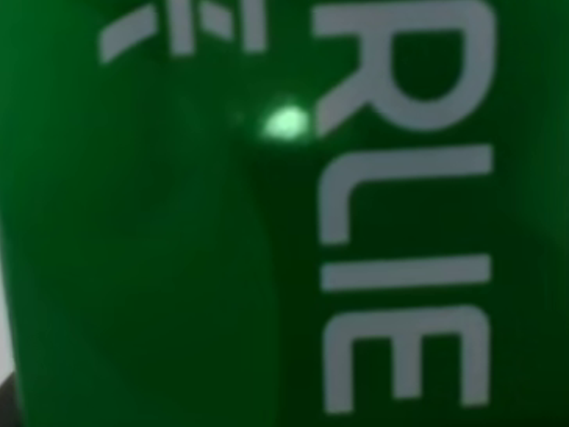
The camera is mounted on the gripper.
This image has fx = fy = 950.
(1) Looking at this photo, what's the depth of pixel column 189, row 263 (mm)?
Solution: Around 85 mm
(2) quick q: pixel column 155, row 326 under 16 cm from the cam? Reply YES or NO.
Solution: YES
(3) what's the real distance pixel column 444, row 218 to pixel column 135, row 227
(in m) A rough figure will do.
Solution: Around 0.03 m
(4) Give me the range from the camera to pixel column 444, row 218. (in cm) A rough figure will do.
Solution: Around 9 cm
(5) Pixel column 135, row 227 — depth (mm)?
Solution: Around 84 mm
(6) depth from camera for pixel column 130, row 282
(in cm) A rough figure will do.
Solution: Around 9 cm
